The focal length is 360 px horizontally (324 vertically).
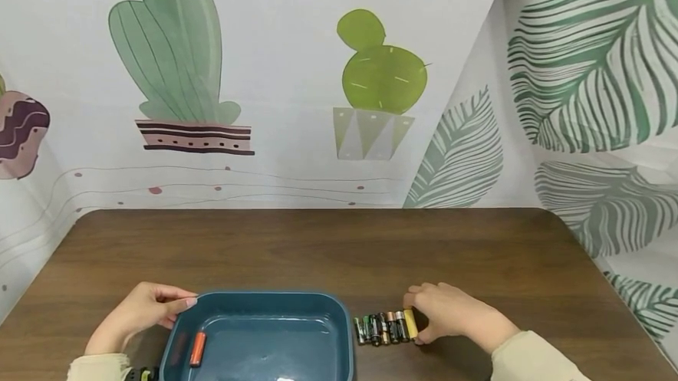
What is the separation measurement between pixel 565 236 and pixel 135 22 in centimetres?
83.1

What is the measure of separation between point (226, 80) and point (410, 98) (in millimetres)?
274

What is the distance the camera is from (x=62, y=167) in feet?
2.087

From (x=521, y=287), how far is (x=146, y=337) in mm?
606

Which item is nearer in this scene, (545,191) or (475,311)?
(475,311)

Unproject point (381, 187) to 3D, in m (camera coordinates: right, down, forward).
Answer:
(0.083, -0.007, 0.716)

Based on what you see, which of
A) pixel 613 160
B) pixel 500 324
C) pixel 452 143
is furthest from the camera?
pixel 452 143

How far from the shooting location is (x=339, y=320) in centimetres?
54.0

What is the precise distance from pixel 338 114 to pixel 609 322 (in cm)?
54.4

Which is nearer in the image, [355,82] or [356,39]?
[356,39]

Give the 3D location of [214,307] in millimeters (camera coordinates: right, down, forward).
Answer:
(-195, 204, 557)

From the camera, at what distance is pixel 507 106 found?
59.6 cm

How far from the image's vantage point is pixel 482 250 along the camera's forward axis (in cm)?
69.7

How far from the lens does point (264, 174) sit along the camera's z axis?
0.673 metres

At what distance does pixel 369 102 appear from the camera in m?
0.552

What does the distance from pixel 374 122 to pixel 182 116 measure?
0.311 metres

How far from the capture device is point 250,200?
740 millimetres

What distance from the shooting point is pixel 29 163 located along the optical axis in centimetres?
55.3

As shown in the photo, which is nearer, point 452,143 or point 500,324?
point 500,324

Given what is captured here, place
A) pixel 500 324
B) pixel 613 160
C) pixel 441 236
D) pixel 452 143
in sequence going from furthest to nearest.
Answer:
pixel 441 236 > pixel 452 143 > pixel 613 160 > pixel 500 324

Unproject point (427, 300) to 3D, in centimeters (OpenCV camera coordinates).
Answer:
(11.7, 16.3, 49.6)

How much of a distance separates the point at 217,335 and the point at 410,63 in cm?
51.7

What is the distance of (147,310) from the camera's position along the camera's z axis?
44.5 centimetres
